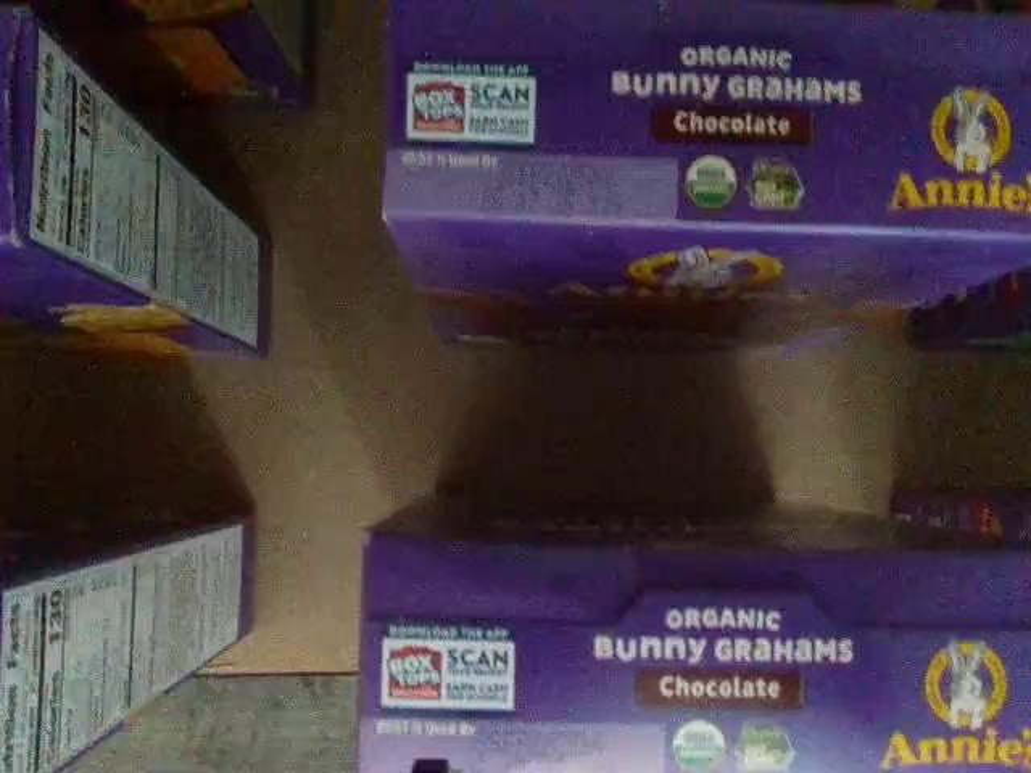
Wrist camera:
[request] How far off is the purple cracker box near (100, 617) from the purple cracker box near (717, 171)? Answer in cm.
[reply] Taking depth into account, the purple cracker box near (717, 171) and the purple cracker box near (100, 617) are 17.3 centimeters apart.
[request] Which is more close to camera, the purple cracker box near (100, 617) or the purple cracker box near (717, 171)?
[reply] Comparing the purple cracker box near (100, 617) with the purple cracker box near (717, 171), the nearer to the camera is the purple cracker box near (717, 171).
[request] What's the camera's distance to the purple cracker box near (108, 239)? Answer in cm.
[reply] From the viewpoint of this photo, the purple cracker box near (108, 239) is 22.6 centimeters away.
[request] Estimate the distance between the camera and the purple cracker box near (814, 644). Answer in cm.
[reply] In camera coordinates, the purple cracker box near (814, 644) has a depth of 18.0 centimeters.
